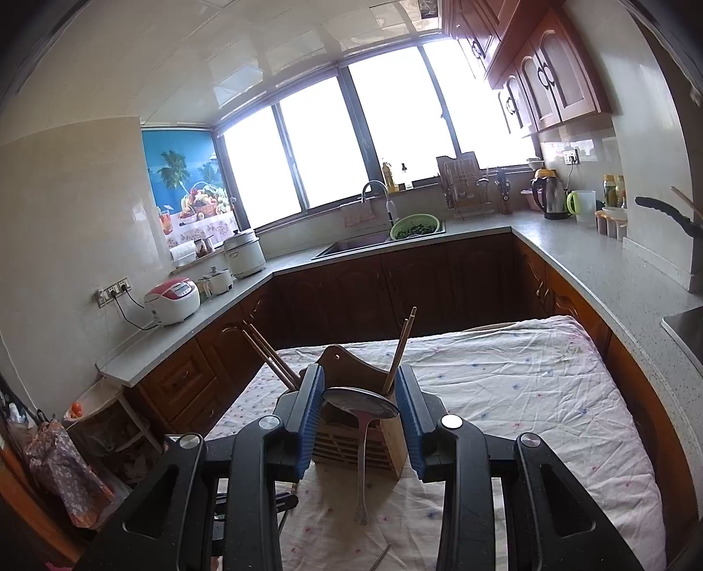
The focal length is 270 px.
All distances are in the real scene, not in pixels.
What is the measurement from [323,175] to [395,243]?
112.0 cm

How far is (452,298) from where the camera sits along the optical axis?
4.671 ft

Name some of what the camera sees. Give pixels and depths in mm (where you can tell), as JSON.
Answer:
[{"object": "metal spoon", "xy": [362, 439]}, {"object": "rice cooker", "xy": [174, 301], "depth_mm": 1143}, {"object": "table", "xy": [548, 395], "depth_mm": 341}]

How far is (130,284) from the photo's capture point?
119.6 centimetres

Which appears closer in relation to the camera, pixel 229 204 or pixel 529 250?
pixel 529 250

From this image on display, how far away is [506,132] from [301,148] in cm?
164.4

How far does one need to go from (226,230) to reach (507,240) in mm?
2236

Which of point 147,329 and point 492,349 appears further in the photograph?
point 147,329

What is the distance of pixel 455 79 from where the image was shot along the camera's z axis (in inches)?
56.71

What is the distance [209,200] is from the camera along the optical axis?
79.86 inches

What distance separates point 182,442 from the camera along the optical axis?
6.3 centimetres

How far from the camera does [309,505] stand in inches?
11.75

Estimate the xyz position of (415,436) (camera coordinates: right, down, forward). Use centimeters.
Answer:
(1.9, 4.4, 7.8)

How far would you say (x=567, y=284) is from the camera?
612 millimetres

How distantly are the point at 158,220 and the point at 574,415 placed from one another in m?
2.153

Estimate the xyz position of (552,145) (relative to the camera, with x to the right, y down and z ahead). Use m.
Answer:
(1.326, -1.062, 1.244)

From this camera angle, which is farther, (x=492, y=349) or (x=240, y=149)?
(x=240, y=149)

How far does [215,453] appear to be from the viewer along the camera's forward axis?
0.066 metres
